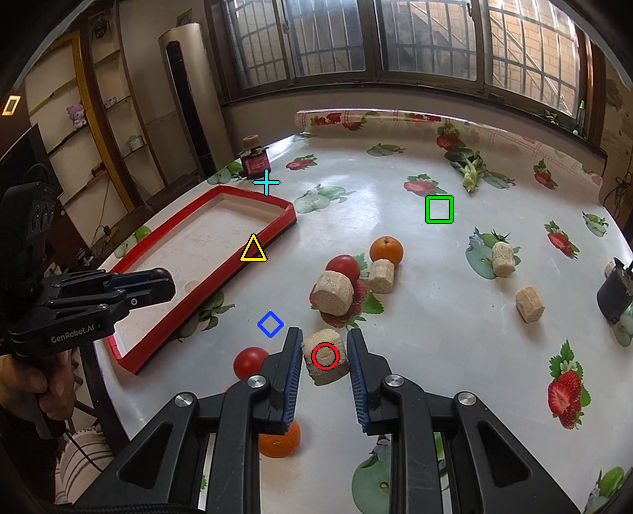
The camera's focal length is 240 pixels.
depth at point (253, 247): 11.3 inches
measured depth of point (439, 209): 12.7 inches
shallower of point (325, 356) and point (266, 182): point (325, 356)
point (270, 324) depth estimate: 9.1 inches
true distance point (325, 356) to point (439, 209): 12.0 inches
